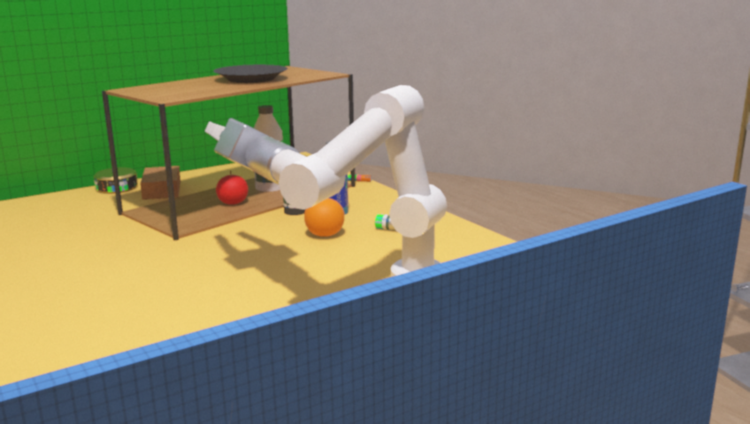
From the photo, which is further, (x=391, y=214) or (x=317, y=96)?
(x=317, y=96)

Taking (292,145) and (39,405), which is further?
(292,145)

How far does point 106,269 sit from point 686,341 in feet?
2.74

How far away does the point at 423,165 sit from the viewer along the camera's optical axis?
1.00 meters

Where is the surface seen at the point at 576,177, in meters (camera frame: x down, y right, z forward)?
(-0.189, 1.116, 4.068)

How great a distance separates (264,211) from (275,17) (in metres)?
0.62

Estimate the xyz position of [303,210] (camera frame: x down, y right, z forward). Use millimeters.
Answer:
(-2, -133, 1375)

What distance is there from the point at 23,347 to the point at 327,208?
0.51m

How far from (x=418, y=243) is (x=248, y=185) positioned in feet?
2.07

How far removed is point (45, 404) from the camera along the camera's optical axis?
479mm

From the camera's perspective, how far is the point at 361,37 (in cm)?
437.4

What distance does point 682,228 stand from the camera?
2.718 ft

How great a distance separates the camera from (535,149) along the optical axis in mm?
4119

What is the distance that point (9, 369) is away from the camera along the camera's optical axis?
0.86 m

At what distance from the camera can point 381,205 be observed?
1.42m

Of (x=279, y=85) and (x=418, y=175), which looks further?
(x=279, y=85)

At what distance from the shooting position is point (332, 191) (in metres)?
0.92

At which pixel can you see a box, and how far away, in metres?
(158,183), 1.467 metres
